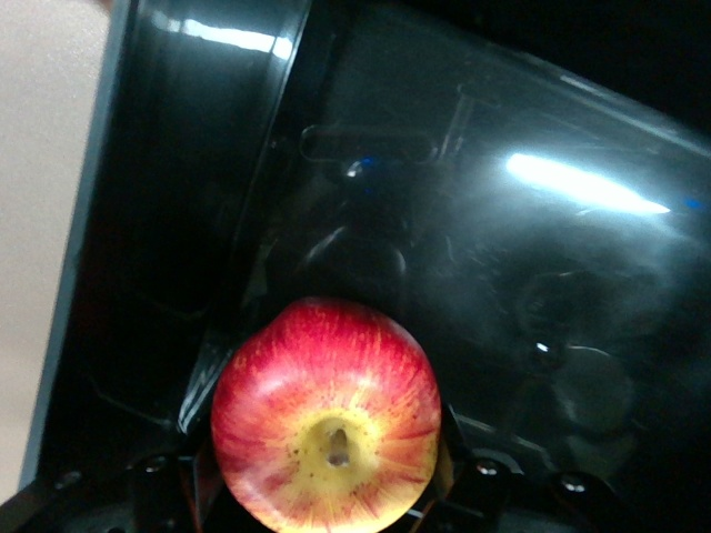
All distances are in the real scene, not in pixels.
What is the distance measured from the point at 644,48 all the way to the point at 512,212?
0.07 meters

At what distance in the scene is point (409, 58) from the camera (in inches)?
6.51

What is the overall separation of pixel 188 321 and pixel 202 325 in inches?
0.78

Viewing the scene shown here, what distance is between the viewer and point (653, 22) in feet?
0.41

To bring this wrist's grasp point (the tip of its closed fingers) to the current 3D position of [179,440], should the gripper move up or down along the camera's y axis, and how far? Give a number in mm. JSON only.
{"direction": "down", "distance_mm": 23}

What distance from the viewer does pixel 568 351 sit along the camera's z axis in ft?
0.64

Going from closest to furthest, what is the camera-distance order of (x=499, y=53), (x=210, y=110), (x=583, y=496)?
(x=583, y=496) < (x=210, y=110) < (x=499, y=53)

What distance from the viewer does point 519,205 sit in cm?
17.8

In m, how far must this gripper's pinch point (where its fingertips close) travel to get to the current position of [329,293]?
0.06

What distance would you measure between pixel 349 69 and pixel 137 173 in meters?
0.10

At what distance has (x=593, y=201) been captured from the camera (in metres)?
0.18

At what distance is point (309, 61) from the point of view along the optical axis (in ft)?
0.55

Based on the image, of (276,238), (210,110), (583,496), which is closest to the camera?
(583,496)

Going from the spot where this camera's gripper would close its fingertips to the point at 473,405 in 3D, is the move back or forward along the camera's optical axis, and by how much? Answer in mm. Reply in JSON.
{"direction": "forward", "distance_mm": 40}

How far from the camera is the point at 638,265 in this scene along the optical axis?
183 mm

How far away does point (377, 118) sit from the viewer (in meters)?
0.17

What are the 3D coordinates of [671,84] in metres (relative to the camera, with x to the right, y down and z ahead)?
(0.111, -0.066, 0.151)

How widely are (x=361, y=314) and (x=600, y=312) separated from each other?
12.1cm

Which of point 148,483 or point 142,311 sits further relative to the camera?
point 142,311

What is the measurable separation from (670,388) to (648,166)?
0.10 m

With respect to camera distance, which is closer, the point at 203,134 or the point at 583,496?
the point at 583,496

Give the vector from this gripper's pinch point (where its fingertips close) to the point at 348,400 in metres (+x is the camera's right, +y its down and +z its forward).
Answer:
(0.007, -0.027, -0.047)

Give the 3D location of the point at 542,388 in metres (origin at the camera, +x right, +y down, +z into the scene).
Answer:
(0.086, 0.055, 0.201)

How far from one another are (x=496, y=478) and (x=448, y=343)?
0.09 metres

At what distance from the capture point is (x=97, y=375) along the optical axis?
116 millimetres

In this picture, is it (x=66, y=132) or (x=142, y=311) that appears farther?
(x=66, y=132)

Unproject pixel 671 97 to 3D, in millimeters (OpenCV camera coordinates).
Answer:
(115, -64, 157)
